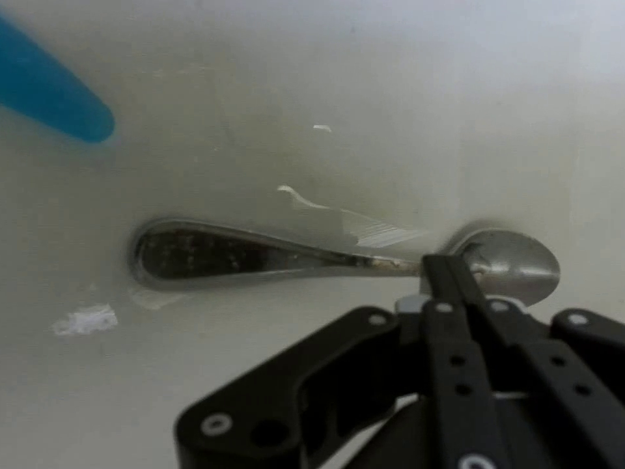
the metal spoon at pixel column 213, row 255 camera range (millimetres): 163
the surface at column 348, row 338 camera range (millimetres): 111
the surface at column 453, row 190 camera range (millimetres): 214
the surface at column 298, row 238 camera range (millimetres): 181
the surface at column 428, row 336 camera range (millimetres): 108
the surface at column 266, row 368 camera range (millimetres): 102
